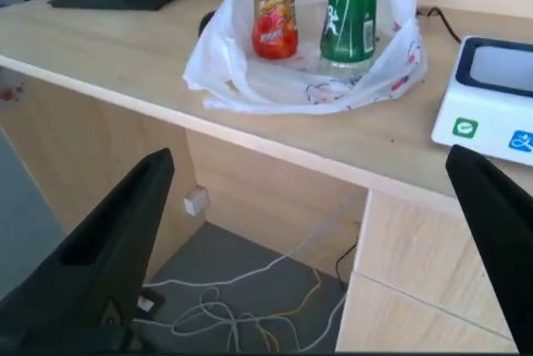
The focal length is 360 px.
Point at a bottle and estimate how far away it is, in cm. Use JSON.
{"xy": [274, 32], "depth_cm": 46.5}
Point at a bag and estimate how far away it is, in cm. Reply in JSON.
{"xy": [256, 85], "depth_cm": 40.5}
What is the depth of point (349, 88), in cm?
40.8
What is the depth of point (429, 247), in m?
0.336
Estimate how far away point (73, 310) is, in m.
0.063
